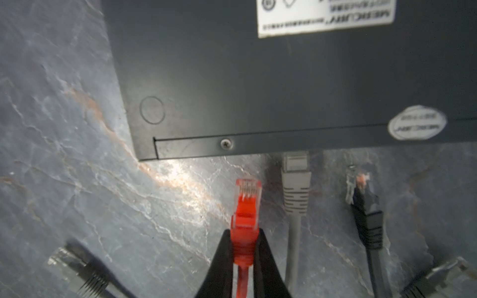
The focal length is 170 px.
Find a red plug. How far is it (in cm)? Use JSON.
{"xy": [244, 229], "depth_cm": 8.2}
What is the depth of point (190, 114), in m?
0.071
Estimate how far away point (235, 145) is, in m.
0.072
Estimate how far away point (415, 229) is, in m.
0.102
